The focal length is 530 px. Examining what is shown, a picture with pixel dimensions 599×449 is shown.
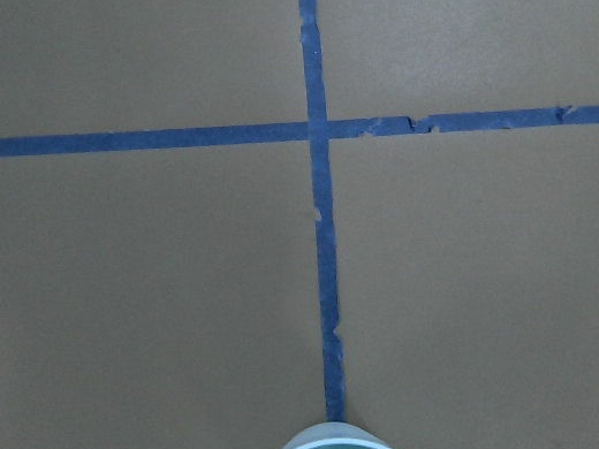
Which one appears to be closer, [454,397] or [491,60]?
[454,397]

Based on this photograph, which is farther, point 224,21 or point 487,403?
point 224,21

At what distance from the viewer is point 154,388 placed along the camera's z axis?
0.260 m

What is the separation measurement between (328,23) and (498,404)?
212 mm

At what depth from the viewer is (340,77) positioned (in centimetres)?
27.7

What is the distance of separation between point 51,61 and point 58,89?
0.051 feet

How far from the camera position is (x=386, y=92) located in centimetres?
27.6

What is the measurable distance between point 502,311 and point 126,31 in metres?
0.240

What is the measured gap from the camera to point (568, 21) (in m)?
0.280

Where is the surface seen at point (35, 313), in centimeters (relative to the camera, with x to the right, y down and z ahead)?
(-12.9, 4.4, 26.5)

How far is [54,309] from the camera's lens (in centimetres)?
26.5

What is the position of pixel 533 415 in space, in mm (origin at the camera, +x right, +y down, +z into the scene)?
(115, 94, 254)

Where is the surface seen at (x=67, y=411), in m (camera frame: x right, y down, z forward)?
(-0.111, 0.090, 0.259)

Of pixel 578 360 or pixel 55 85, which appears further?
pixel 55 85

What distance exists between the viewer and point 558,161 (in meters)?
0.270

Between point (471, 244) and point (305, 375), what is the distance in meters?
0.106

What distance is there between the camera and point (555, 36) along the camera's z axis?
10.96 inches

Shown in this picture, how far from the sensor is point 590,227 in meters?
0.266

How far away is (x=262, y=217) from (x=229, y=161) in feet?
0.108

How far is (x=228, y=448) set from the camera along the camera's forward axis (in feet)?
0.838

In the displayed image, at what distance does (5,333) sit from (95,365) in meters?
0.047
